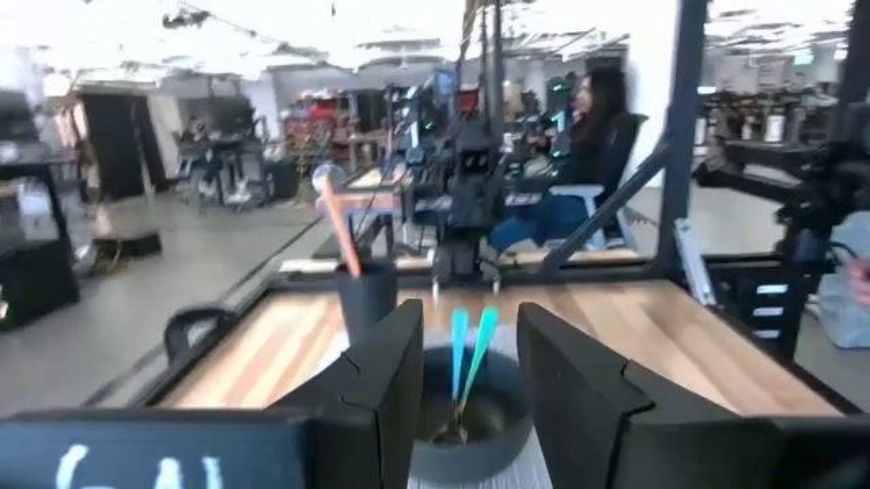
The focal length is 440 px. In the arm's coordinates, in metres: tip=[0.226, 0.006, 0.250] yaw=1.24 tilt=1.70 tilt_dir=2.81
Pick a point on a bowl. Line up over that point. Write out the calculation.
Bowl: pixel (468, 419)
Going straight down, the gripper lands: below the picture
Error right in the picture ≈ 0.002 m
Error up in the picture ≈ 0.285 m
Picture right, in the arm's axes = (cos(yaw), sin(yaw)) = (cos(1.24), sin(1.24)) = (0.325, 0.946)
Picture up, in the arm's axes = (-sin(yaw), cos(yaw)) = (-0.946, 0.325)
Move = error right · picture right + error up · picture up = 0.002 · (0.325, 0.946) + 0.285 · (-0.946, 0.325) = (-0.269, 0.095) m
Goal = tip + move = (0.226, 0.006) + (-0.269, 0.095) = (-0.043, 0.101) m
Length of the move = √((-0.269)² + 0.095²) = 0.285 m
Lined up before the move (within 0.02 m)? 0.285 ≥ 0.02, so no
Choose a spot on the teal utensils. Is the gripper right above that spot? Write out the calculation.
Teal utensils: pixel (485, 330)
Going straight down, the gripper lands: below the picture
Error right in the picture ≈ 0.026 m
Error up in the picture ≈ 0.321 m
Picture right, in the arm's axes = (cos(yaw), sin(yaw)) = (cos(1.24), sin(1.24)) = (0.325, 0.946)
Picture up, in the arm's axes = (-sin(yaw), cos(yaw)) = (-0.946, 0.325)
Move = error right · picture right + error up · picture up = 0.026 · (0.325, 0.946) + 0.321 · (-0.946, 0.325) = (-0.295, 0.129) m
Goal = tip + move = (0.226, 0.006) + (-0.295, 0.129) = (-0.069, 0.135) m
Length of the move = √((-0.295)² + 0.129²) = 0.322 m
Lined up (within 0.02 m)? 0.322 ≥ 0.02, so no
